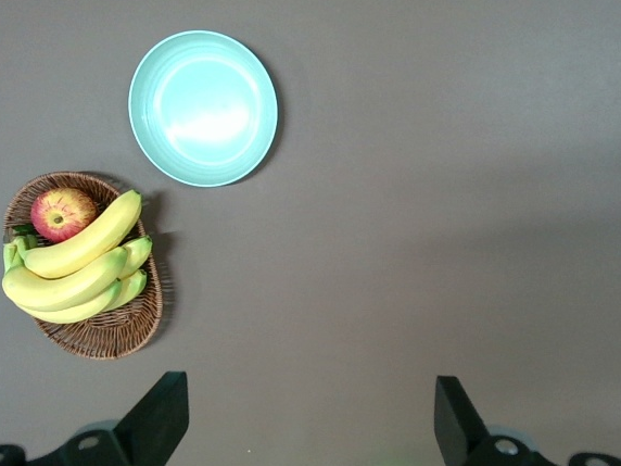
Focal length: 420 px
Tell me if the pale mint-green glossy plate is wider than 90 mm.
[A] Yes [B] No
A

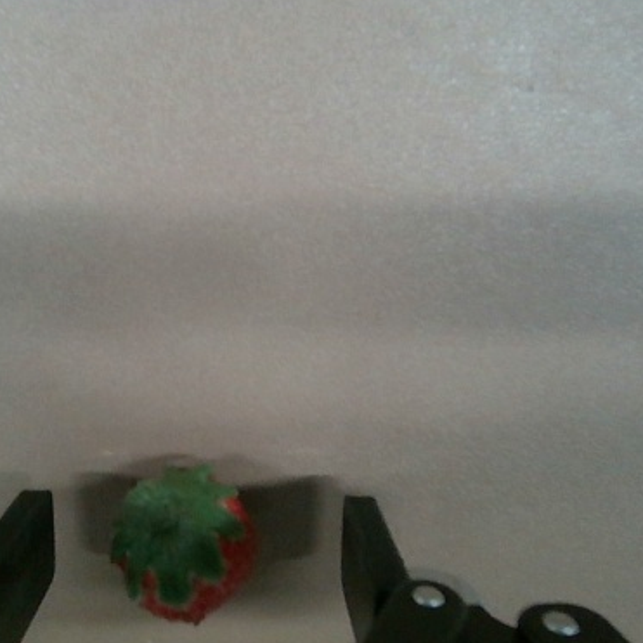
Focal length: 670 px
Tell me if the small red strawberry is wider than 70 mm.
[A] No [B] Yes
A

